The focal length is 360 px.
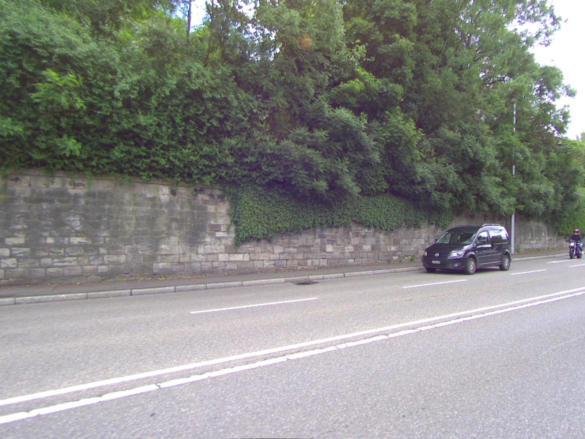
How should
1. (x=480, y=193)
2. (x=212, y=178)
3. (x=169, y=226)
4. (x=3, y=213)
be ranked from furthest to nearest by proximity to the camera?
(x=480, y=193) > (x=212, y=178) > (x=169, y=226) > (x=3, y=213)

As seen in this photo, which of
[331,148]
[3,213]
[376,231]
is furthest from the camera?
[376,231]

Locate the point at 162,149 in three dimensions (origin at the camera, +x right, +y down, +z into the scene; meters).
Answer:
(-3.94, -2.04, 10.68)

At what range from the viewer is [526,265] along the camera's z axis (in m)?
16.0

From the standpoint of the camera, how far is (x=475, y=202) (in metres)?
20.3

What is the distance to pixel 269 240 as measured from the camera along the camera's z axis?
13025 mm

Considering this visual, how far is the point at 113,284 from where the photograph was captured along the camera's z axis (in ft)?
29.8

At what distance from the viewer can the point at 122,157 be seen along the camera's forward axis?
1013 centimetres

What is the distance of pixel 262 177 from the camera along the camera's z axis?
42.6ft

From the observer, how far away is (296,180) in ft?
41.3

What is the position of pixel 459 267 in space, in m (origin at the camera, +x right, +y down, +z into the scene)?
(6.78, 1.88, 15.08)

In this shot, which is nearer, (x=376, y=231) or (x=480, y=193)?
(x=376, y=231)

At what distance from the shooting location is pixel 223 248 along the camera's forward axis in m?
12.0

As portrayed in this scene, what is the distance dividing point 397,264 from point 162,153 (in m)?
9.82

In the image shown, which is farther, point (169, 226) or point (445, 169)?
point (445, 169)

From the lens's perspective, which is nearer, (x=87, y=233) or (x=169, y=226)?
(x=87, y=233)

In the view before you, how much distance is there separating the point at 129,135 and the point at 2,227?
394 cm

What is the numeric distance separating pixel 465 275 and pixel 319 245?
5136 millimetres

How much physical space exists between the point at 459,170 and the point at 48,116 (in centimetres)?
1822

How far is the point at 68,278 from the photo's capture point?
30.9 feet

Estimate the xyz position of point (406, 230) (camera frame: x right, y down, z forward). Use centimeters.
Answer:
(549, 53, 1773)

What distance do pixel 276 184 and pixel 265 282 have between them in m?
3.86

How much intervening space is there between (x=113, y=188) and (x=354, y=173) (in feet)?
29.8
